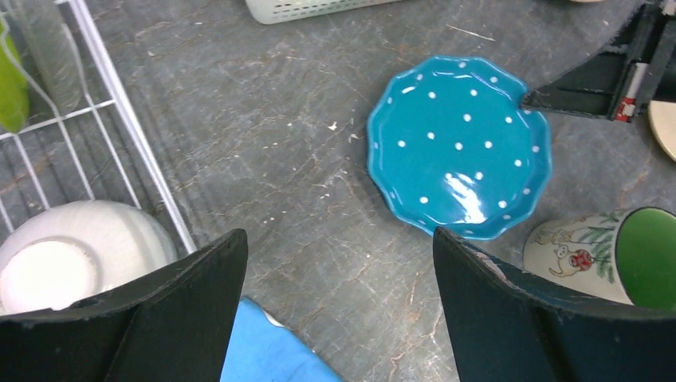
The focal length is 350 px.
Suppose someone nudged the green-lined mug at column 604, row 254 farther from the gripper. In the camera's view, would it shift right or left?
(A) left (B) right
B
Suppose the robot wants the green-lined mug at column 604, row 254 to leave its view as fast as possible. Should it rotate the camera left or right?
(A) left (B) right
A
